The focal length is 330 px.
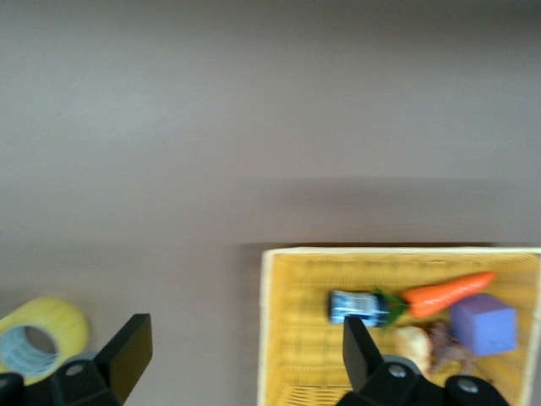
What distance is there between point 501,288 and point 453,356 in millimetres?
124

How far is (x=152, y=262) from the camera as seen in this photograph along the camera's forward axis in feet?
1.561

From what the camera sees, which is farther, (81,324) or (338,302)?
(81,324)

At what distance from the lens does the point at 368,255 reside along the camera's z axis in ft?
1.423

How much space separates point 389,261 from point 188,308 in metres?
0.305

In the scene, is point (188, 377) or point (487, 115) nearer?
point (487, 115)

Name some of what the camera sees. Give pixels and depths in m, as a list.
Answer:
- tape [66, 321]: 0.460 m
- carrot [448, 293]: 0.463 m
- purple block [483, 326]: 0.440 m
- small blue-labelled bottle [355, 306]: 0.450 m

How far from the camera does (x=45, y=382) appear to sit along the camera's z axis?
0.340 feet

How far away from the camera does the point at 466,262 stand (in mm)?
481

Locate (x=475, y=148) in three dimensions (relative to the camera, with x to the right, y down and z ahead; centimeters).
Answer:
(28.9, -7.9, 46.2)

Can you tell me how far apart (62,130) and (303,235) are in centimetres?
36.3

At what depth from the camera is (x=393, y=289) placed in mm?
487

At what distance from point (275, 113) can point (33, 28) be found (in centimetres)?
33.0

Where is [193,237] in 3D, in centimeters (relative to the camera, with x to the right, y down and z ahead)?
(-11.3, 4.7, 47.1)

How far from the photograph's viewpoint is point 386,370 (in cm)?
10.4

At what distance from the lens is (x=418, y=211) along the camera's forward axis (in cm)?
47.4

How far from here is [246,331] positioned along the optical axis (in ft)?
1.634
